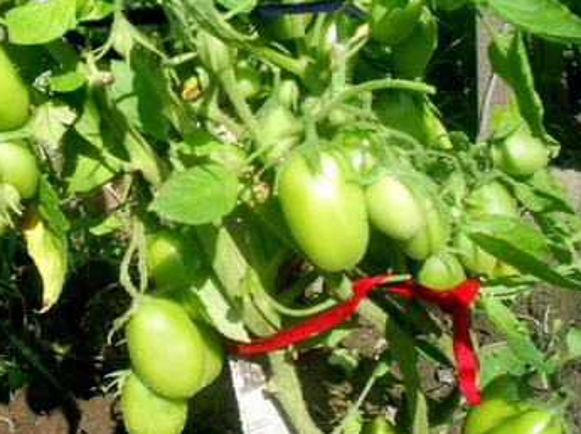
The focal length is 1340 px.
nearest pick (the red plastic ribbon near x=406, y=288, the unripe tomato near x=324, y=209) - the unripe tomato
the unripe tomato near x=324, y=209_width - 4 cm
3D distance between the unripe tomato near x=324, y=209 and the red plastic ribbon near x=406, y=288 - 14 cm
